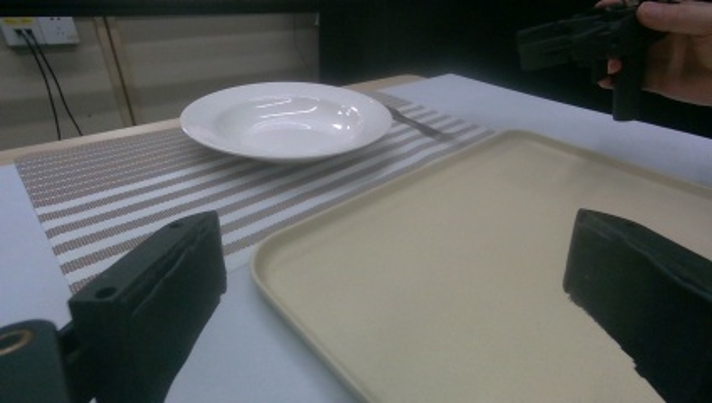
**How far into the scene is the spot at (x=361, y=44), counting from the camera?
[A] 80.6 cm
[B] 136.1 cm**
[B] 136.1 cm

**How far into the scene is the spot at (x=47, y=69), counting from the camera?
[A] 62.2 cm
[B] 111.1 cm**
[B] 111.1 cm

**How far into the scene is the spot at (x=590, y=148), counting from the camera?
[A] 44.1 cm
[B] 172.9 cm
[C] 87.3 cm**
[A] 44.1 cm

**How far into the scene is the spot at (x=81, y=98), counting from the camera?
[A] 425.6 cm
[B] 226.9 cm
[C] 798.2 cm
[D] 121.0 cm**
[D] 121.0 cm

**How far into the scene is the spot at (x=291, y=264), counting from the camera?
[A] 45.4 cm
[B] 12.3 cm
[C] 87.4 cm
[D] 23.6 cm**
[D] 23.6 cm

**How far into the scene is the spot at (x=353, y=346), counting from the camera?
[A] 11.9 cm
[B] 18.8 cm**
[B] 18.8 cm

